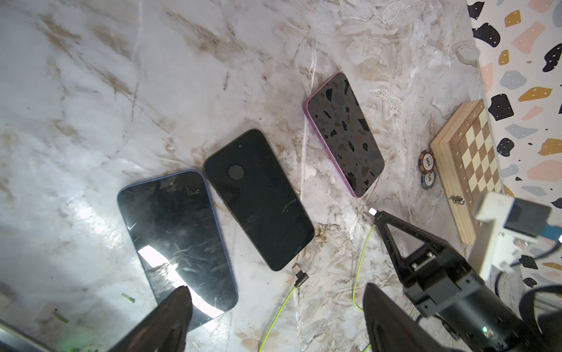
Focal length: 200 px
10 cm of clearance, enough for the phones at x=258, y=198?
Yes
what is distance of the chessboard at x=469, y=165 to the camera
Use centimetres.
34.4 cm
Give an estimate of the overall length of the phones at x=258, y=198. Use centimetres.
14.4 cm
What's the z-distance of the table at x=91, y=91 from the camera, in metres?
0.155 m
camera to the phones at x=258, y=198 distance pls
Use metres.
0.213 m
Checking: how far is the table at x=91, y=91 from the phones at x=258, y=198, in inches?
6.4 in
